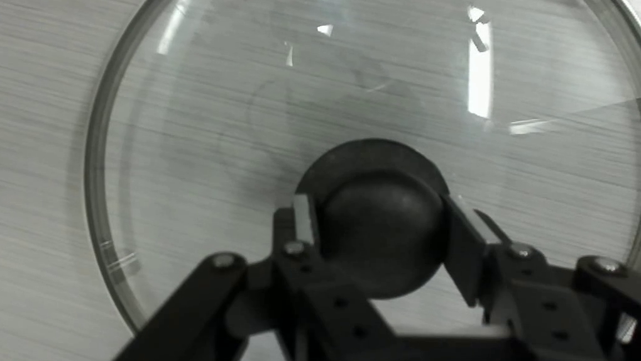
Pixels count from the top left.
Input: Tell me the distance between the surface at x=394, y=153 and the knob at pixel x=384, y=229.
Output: around 33 mm
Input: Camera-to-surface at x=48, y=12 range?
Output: around 220 mm
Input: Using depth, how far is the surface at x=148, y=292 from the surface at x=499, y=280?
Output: around 189 mm
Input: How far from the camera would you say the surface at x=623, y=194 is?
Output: around 212 mm
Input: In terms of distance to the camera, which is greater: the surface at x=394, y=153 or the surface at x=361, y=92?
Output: the surface at x=361, y=92
